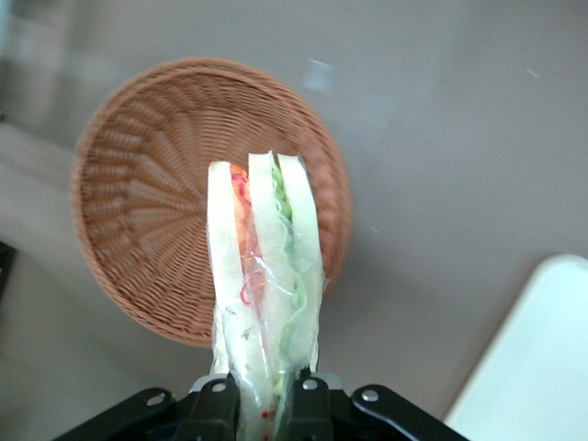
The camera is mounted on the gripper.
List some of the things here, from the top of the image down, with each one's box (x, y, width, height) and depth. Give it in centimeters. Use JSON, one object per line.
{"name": "brown wicker basket", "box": [73, 59, 279, 287], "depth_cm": 41.4}
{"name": "white board", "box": [446, 255, 142, 186], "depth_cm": 40.3}

